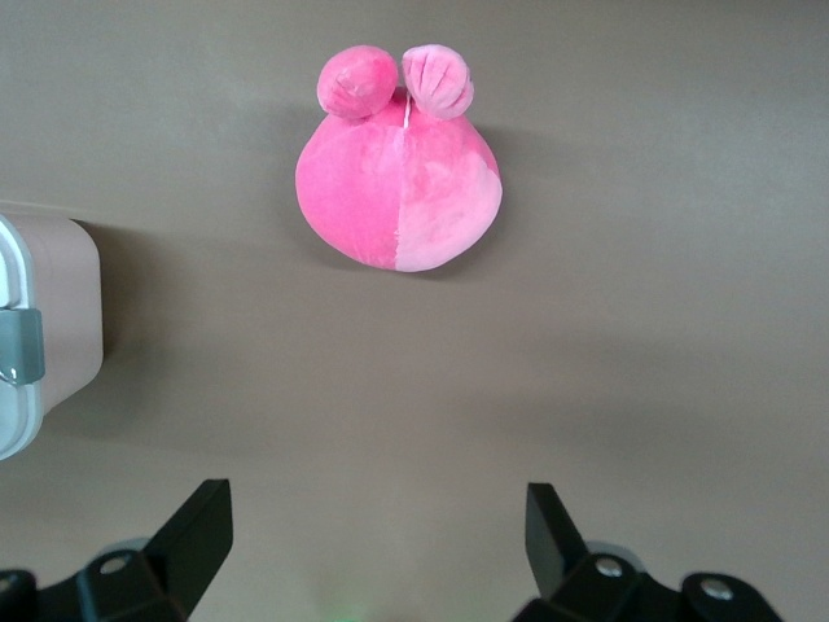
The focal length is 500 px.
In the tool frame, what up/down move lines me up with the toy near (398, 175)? Up: 5.4in
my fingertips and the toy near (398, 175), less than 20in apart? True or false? True
